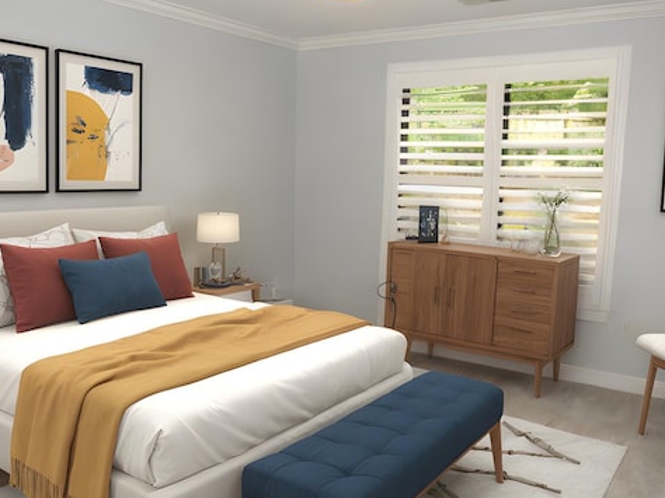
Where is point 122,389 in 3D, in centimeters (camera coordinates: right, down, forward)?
(-77, 51, 250)

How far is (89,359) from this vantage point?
9.21ft

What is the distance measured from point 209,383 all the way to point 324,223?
3.39m

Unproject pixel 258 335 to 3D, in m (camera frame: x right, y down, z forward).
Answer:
(-0.36, 0.43, 3.38)

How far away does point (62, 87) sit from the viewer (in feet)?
13.5

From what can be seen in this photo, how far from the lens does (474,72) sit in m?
5.07

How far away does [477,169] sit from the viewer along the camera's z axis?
5105 mm

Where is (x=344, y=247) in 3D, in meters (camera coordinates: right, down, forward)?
(0.10, -0.01, 5.84)

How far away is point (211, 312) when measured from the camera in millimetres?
3850

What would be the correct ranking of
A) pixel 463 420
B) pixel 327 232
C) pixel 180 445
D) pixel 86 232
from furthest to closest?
1. pixel 327 232
2. pixel 86 232
3. pixel 463 420
4. pixel 180 445

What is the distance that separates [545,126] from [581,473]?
2.45 meters

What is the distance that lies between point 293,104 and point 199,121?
1147 millimetres

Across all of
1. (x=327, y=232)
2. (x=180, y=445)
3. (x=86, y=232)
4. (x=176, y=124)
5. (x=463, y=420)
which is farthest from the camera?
(x=327, y=232)

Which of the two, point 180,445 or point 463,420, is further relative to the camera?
point 463,420

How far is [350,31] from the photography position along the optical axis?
5.47m

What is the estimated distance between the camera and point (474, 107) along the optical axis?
16.8 feet

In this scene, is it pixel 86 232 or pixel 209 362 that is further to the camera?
pixel 86 232

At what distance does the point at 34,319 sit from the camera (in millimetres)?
3365

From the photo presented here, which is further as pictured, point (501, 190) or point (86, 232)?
point (501, 190)

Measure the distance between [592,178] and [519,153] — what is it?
0.54m

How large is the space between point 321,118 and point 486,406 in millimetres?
3435

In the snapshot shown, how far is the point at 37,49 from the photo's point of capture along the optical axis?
3951mm

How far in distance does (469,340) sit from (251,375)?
92.3 inches
